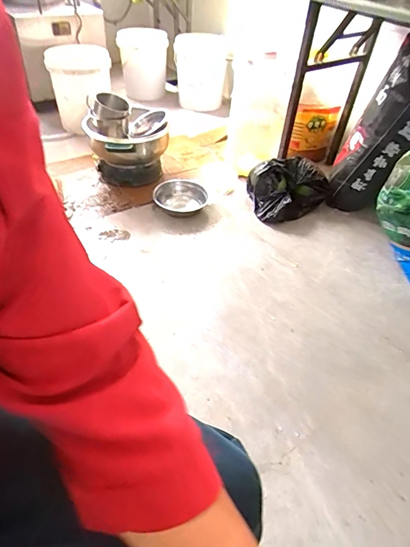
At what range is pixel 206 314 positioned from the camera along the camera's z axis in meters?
1.200

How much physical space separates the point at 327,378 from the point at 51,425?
874 mm

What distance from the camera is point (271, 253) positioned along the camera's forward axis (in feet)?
4.547

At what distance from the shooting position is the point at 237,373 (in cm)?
105.9

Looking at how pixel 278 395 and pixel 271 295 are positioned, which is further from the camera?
pixel 271 295

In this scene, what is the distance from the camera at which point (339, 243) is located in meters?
1.416

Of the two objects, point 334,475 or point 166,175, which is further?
point 166,175

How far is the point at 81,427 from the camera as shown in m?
0.264

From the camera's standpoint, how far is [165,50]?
7.495 ft

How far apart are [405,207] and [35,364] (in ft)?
4.064

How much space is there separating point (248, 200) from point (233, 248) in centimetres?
31.7

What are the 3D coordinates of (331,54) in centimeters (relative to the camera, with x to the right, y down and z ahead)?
(45.7, -78.9, 141.6)

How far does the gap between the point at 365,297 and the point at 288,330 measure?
29.1cm

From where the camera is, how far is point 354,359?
1.054 m

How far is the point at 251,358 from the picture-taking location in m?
1.088

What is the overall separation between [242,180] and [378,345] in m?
0.908

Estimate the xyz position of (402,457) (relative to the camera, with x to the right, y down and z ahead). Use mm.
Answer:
(436, 406, 867)

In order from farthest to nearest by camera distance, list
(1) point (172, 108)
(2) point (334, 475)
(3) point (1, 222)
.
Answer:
1. (1) point (172, 108)
2. (2) point (334, 475)
3. (3) point (1, 222)

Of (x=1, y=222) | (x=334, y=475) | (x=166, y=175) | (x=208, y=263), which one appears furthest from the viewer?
(x=166, y=175)

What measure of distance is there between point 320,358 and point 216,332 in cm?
30.0

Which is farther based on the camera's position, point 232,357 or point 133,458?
point 232,357

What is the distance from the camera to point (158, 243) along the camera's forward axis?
148.0 centimetres

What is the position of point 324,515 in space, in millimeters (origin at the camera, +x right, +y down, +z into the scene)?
(241, 488, 793)
